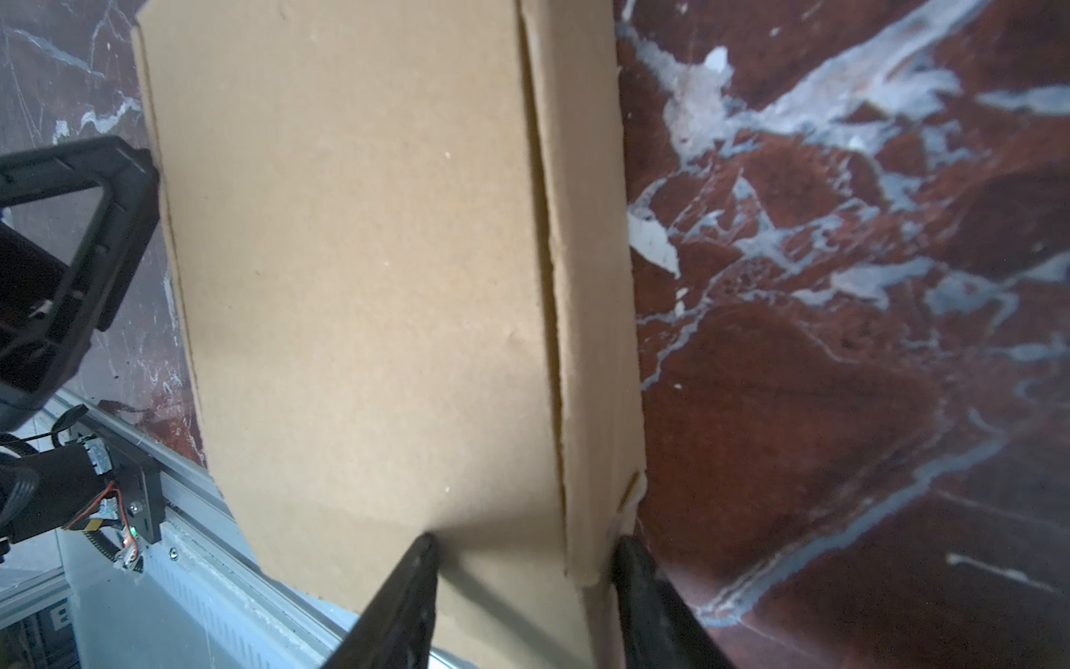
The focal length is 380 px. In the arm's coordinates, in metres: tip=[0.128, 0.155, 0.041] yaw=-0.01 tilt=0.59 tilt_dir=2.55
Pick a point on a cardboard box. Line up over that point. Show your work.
Cardboard box: pixel (388, 145)
Spot straight below the gripper: (524, 551)
Offset right in the picture ≈ -0.026 m
Offset up in the picture ≈ 0.091 m
Picture right, in the arm's axes = (cos(yaw), sin(yaw)) = (cos(-0.01), sin(-0.01)) = (1.000, -0.010)
Picture up, in the arm's axes = (-sin(yaw), cos(yaw)) = (0.010, 1.000)
Move = offset right × picture right + offset up × picture up = -0.026 × (1.000, -0.010) + 0.091 × (0.010, 1.000) = (-0.025, 0.091) m
Target = tip + move = (0.128, 0.155) + (-0.025, 0.091) = (0.103, 0.246) m
Distance to move = √((-0.025)² + 0.091²) = 0.094 m
Already lined up (within 0.02 m)? 0.094 ≥ 0.02, so no
